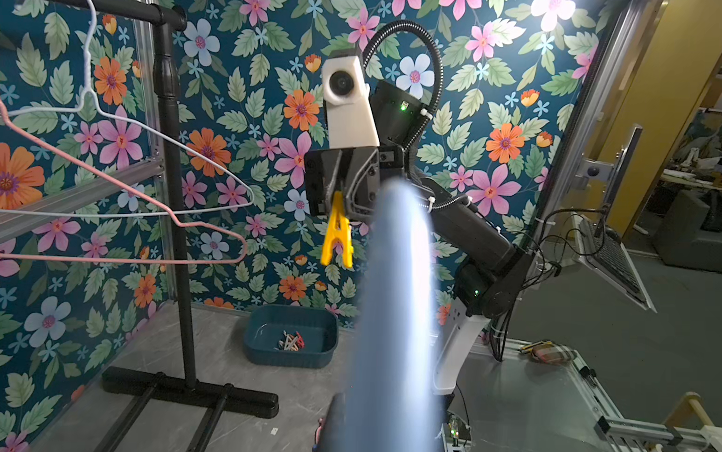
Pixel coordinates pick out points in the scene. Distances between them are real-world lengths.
So how far is point column 575, row 151 from point column 504, row 187?
~17.5 cm
How much distance separates the camera from point column 298, row 255?
~97.6 cm
I'd like the distance from the camera to point column 344, row 81.
~28.3 cm
Is point column 12, row 429 in front of point column 575, row 151, as seen from the camera?
yes
What is the depth value of point column 195, row 117?
~83.9 cm
